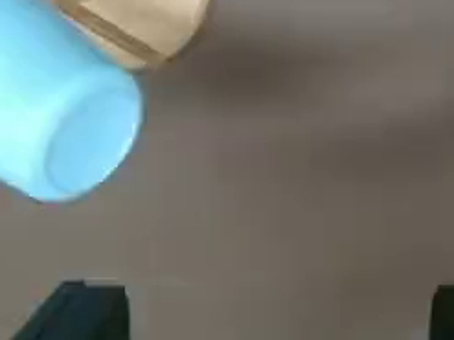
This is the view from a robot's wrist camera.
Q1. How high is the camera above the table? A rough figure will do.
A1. The camera is 57 cm above the table.

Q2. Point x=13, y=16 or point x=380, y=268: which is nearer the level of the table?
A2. Of point x=13, y=16 and point x=380, y=268, point x=380, y=268 is lower.

